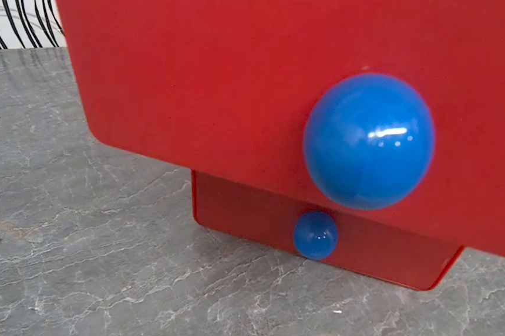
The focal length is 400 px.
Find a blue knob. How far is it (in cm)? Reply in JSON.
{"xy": [370, 141], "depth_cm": 8.7}
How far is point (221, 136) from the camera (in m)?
0.124
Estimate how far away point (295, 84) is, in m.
0.106
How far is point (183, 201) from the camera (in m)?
0.337
